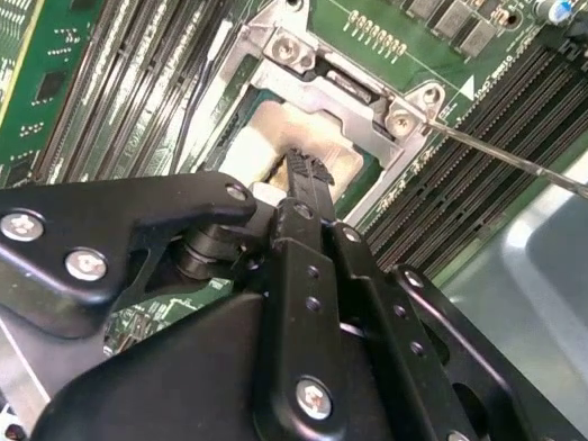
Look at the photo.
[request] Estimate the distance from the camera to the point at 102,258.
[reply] 7.0 centimeters.
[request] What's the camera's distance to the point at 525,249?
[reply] 17.7 centimeters.
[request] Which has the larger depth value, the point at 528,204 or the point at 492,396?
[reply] The point at 528,204.
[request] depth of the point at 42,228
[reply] 6.9 centimeters.
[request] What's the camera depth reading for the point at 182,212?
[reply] 9.4 centimeters.
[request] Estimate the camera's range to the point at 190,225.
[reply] 9.8 centimeters.
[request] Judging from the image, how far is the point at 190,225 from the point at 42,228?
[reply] 3.4 centimeters.
